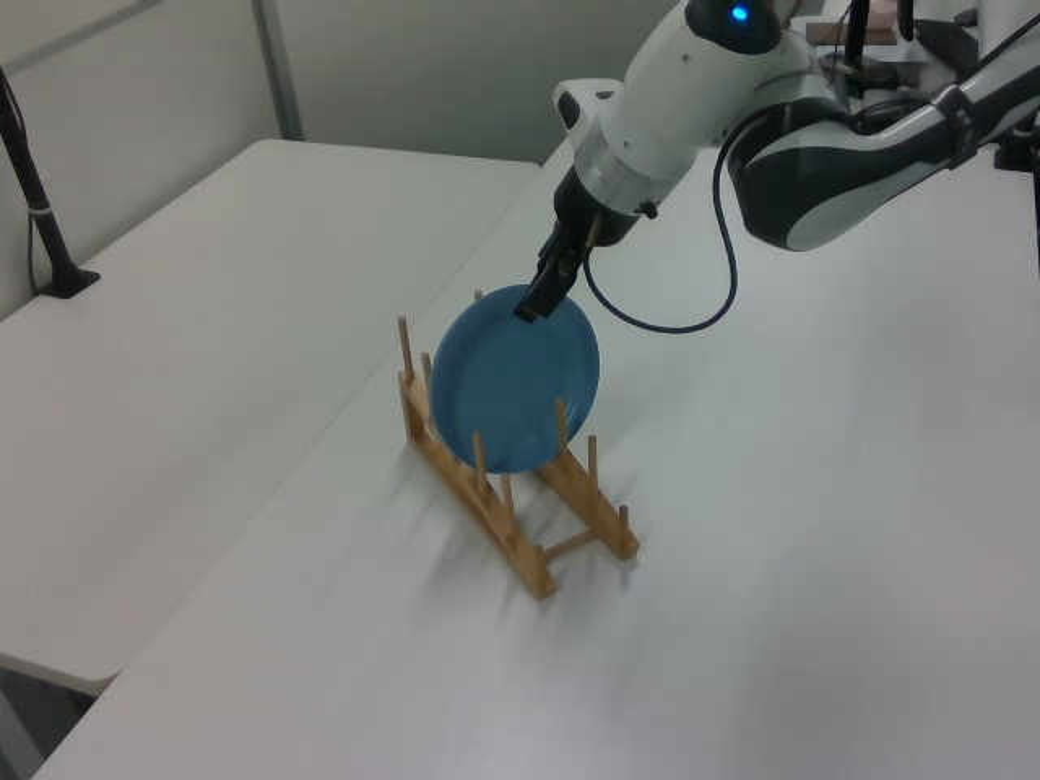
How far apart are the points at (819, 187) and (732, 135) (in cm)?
9.0
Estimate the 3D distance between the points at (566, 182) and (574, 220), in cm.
3.3
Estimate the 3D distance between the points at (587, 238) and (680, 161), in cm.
11.6
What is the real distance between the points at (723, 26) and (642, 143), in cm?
10.7
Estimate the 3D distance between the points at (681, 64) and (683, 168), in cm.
10.1
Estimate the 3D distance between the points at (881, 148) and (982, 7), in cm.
14.4
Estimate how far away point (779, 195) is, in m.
0.733
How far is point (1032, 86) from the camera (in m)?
0.715
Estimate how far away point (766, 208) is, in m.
0.747
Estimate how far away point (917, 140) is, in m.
0.722
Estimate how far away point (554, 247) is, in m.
0.894
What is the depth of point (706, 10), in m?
0.697
